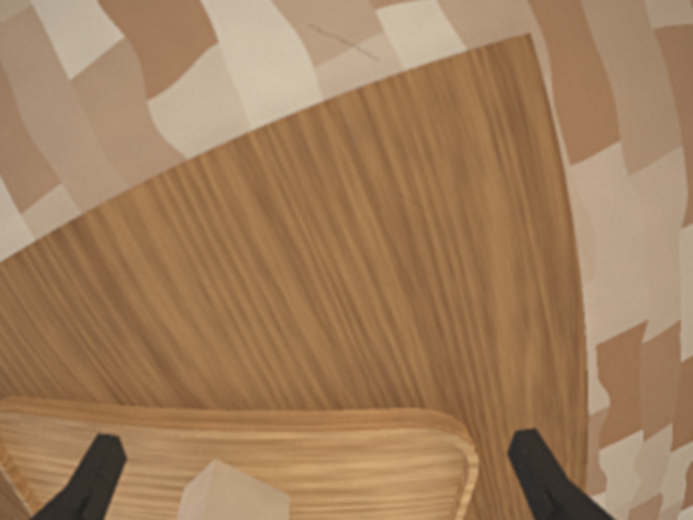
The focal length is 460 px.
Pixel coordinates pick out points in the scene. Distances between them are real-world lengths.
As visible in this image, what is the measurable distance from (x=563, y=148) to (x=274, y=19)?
96 millimetres

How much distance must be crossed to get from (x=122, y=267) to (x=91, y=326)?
0.031m

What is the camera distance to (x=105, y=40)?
0.113 metres

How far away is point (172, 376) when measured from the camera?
6.39 inches

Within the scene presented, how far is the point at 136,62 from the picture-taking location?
117mm

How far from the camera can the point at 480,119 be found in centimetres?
12.9

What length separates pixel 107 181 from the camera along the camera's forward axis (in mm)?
131

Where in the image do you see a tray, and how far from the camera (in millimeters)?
[336,489], 189 millimeters

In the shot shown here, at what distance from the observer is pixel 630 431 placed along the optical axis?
7.64 inches

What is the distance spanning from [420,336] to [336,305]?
0.033 meters

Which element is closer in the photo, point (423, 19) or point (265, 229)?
point (423, 19)

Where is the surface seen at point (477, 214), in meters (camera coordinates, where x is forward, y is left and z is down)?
(0.141, -0.041, -0.014)

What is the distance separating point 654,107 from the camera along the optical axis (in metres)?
0.129

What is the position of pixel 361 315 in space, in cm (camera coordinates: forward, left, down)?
(15.5, -0.5, 1.9)

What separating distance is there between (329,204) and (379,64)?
4.4 cm

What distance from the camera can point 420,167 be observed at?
134 millimetres

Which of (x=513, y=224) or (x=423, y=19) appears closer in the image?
(x=423, y=19)
